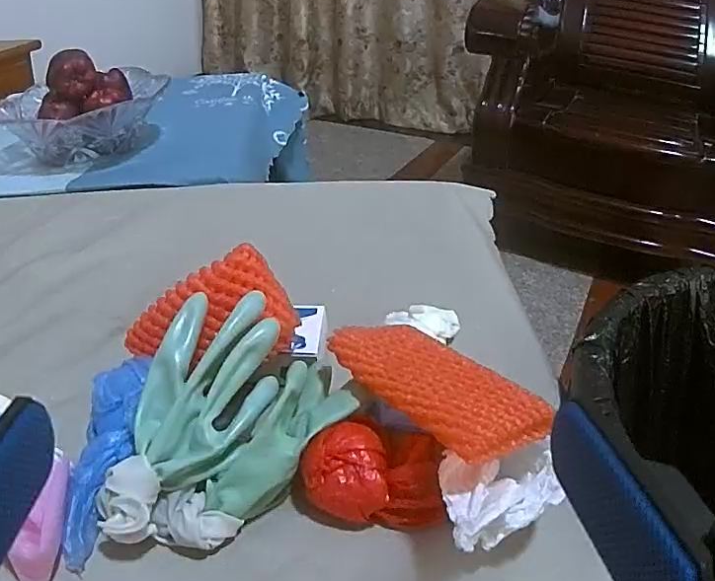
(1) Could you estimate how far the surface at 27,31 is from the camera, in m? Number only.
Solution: 1.70
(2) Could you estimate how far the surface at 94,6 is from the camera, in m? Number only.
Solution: 1.94
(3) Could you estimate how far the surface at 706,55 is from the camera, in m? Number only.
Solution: 1.54
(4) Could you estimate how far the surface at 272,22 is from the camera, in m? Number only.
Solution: 2.42
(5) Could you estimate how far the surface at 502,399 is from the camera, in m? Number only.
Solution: 0.30
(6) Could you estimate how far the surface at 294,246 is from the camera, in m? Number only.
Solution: 0.58
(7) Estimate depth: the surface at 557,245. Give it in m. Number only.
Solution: 1.60
